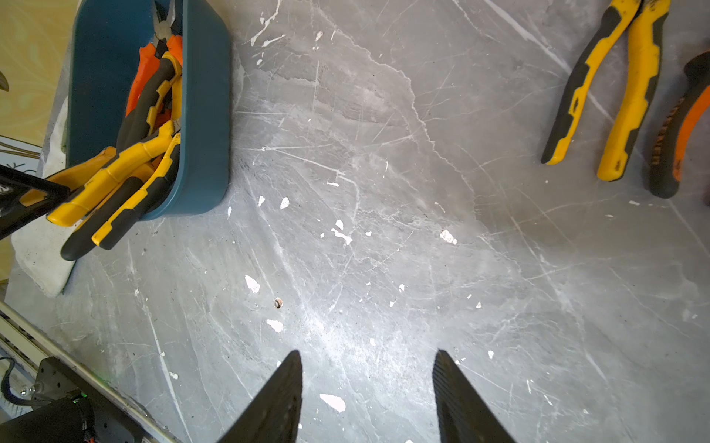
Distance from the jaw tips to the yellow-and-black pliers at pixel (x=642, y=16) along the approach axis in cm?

15.9

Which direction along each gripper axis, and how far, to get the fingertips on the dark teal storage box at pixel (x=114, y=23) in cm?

left by 28.3, up by 15.0, forward by 28.2

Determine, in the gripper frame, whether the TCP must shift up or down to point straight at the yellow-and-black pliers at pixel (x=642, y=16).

up

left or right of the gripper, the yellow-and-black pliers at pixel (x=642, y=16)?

right

